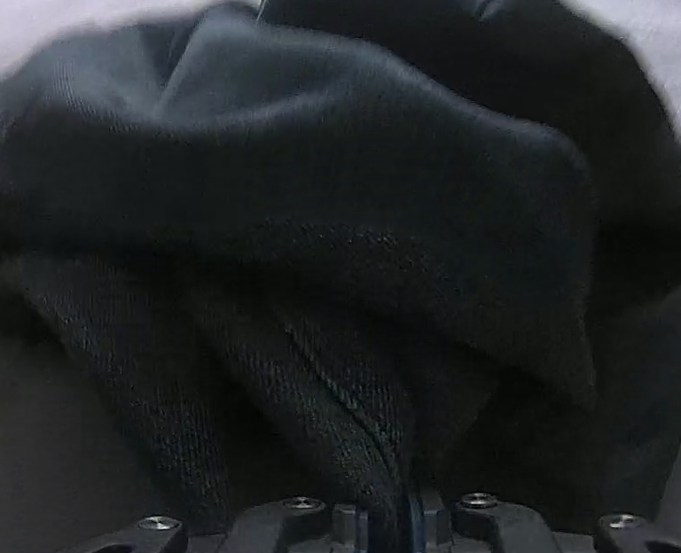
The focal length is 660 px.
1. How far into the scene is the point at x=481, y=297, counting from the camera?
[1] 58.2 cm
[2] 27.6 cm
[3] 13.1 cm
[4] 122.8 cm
[3]
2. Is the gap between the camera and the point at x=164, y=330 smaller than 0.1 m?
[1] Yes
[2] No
[2]
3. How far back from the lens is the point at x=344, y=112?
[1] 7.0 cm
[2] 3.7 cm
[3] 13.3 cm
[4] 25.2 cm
[3]
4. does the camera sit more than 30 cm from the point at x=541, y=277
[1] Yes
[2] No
[2]
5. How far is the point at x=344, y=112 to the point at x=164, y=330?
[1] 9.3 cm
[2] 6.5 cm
[2]
